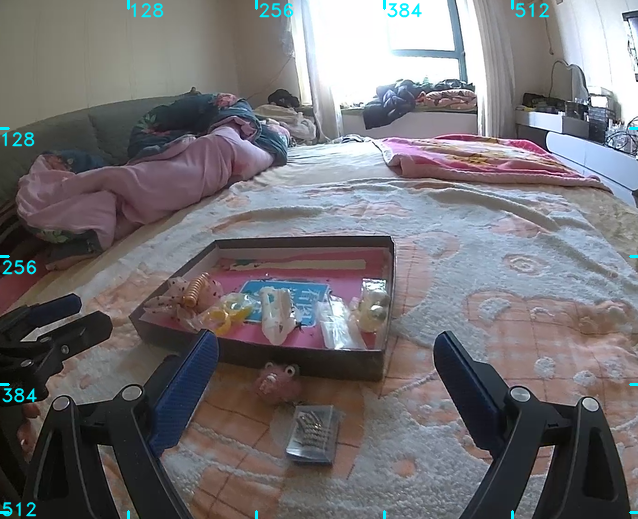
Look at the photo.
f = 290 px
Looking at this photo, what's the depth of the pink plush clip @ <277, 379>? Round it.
21 cm.
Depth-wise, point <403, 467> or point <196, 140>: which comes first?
Point <403, 467>.
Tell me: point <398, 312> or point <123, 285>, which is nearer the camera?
Point <398, 312>.
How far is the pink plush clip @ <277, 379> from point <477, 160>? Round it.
98 cm.
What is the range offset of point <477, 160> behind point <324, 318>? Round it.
57 cm.
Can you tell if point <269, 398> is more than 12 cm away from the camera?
Yes.
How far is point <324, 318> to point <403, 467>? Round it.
16 cm.
